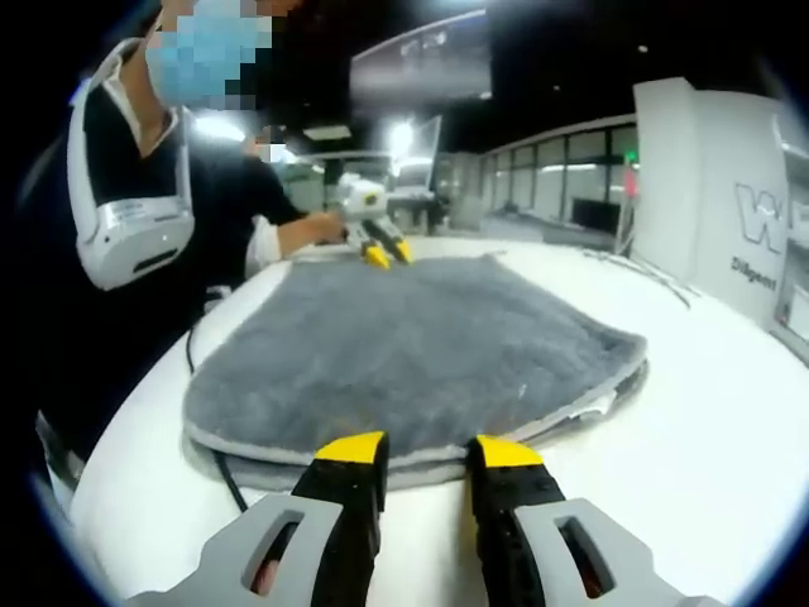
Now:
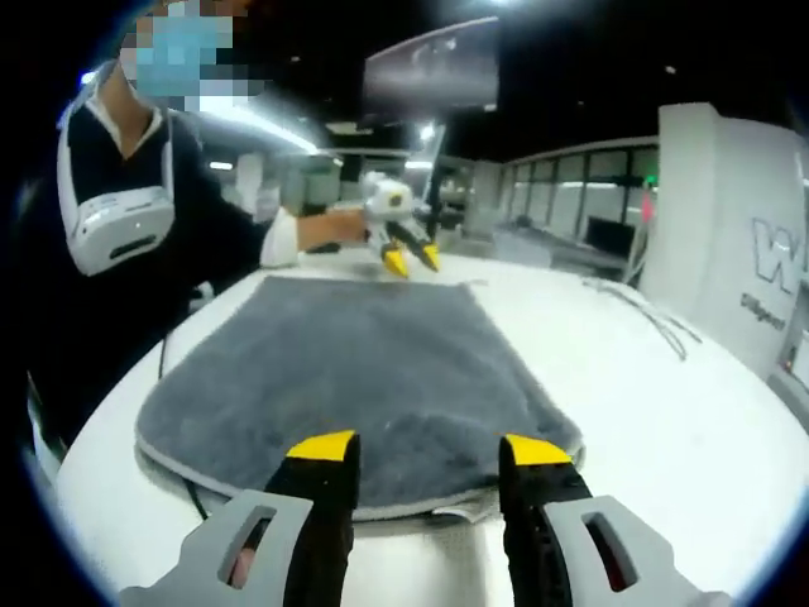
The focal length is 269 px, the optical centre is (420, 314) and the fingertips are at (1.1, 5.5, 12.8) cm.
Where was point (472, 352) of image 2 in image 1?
[524, 301]
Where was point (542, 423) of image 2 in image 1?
[607, 343]
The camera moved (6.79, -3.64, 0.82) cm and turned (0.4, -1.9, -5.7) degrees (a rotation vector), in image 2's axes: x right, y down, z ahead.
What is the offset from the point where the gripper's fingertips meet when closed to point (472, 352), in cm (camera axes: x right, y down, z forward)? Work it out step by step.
Match in image 1: (524, 301)
Lens distortion: too large to triangulate
Depth by eye ≈ 25.3 cm
Right of the camera = (x − centre x) × depth / focal length = (472 − 420) × 25.3 / 269 = 4.9 cm
Down from the camera = (y − centre y) × depth / focal length = (352 − 314) × 25.3 / 269 = 3.6 cm
Offset = (right, down, depth) − fingertips = (4.9, 3.6, 25.3) − (1.1, 5.5, 12.8) = (3.8, -1.9, 12.5) cm
Between the fingers? no
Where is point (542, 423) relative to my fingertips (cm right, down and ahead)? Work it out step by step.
Match in image 1: (607, 343)
Lens distortion: too large to triangulate
Depth by eye ≈ 17.0 cm
Right of the camera ≈ 8.9 cm
Down from the camera ≈ 7.9 cm
Offset = (right, down, depth) − fingertips = (8.9, 7.9, 17.0) − (1.1, 5.5, 12.8) = (7.8, 2.4, 4.2) cm
Between the fingers? no
